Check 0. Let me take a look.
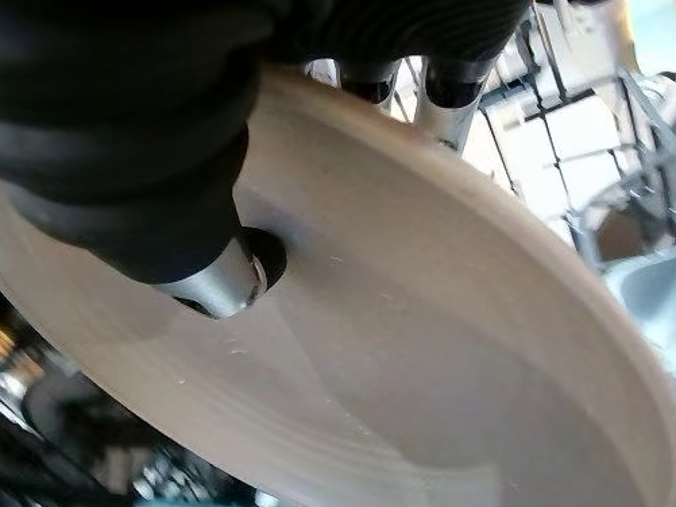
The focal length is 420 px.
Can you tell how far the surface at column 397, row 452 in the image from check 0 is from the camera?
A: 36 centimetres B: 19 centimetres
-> B
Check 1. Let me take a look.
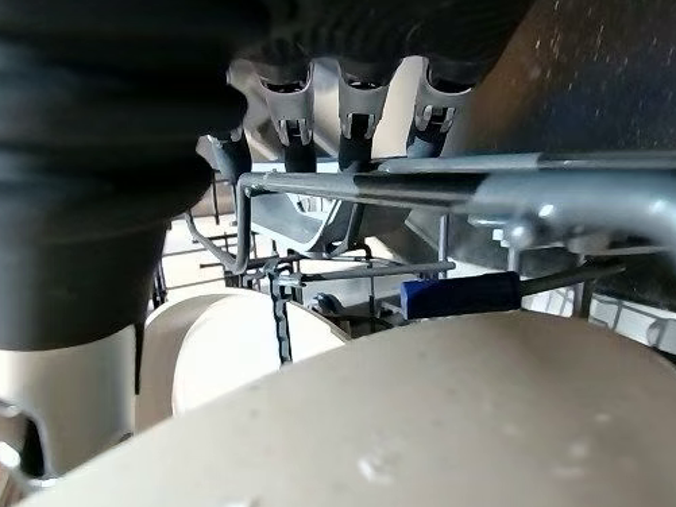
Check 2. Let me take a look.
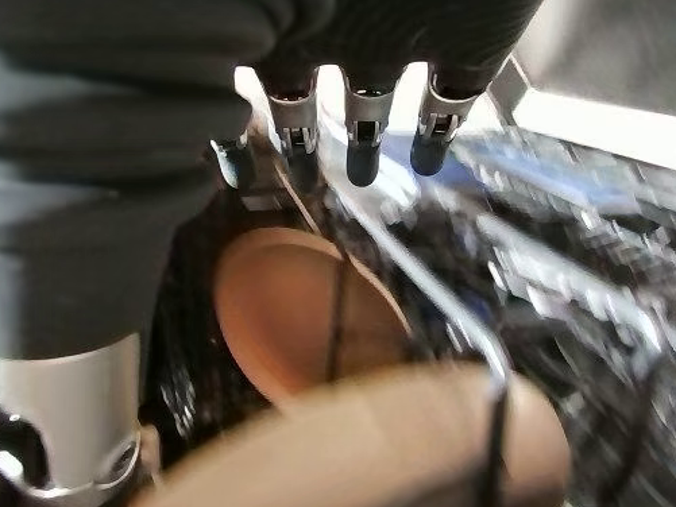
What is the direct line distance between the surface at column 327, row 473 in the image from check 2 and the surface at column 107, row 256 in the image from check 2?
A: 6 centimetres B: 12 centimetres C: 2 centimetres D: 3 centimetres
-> B
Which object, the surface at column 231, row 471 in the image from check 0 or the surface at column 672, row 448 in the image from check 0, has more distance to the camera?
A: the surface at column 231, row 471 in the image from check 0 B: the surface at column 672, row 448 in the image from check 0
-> A
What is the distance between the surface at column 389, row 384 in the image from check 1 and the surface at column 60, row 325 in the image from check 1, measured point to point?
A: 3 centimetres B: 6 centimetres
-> B
